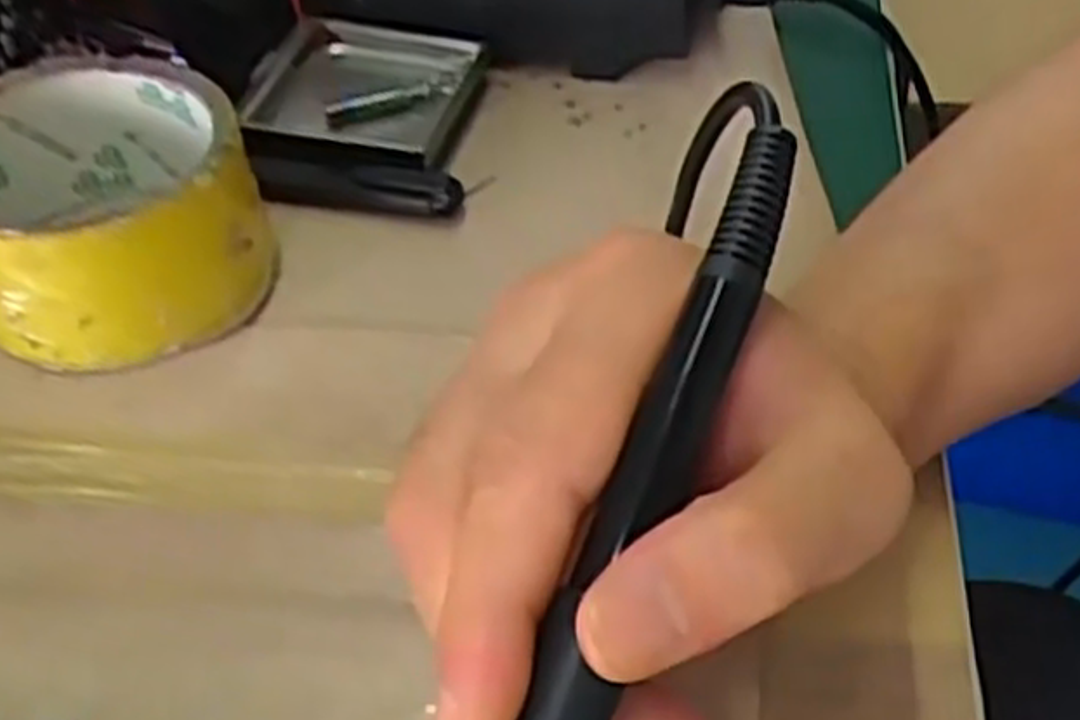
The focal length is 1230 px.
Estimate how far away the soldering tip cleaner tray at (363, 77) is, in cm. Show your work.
Endpoints: (251, 80), (477, 101)
Physical size ≈ 7.8 cm
Size in the image = √((477 - 251)² + (101 - 80)²) = 227 px
Distance from the camera = focal length × physical size / size in the image = 1230 × 7.8 / 227 = 42.3 cm
